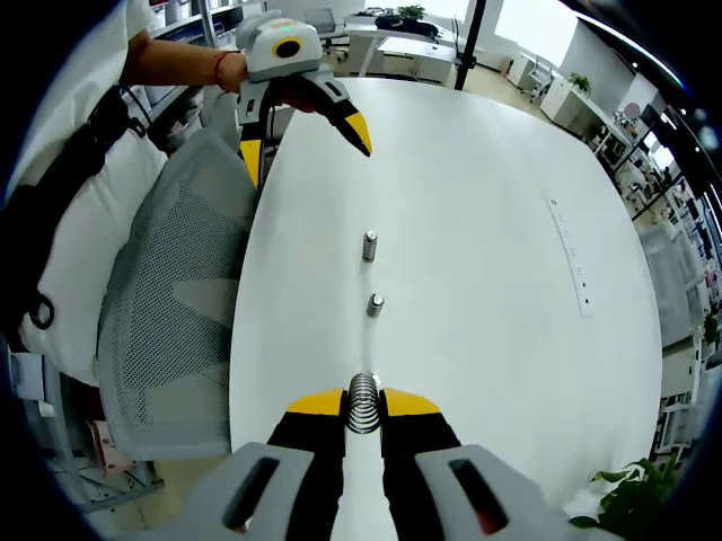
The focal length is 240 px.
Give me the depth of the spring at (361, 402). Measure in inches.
Close to 4.0 in.
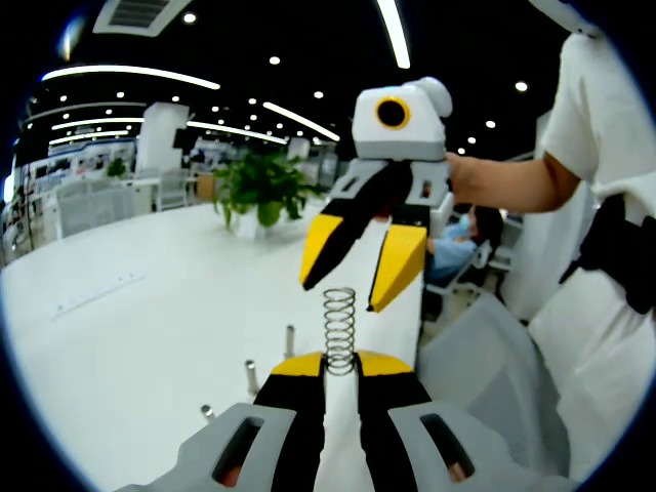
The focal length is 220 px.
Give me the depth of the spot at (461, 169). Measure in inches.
Close to 7.6 in.
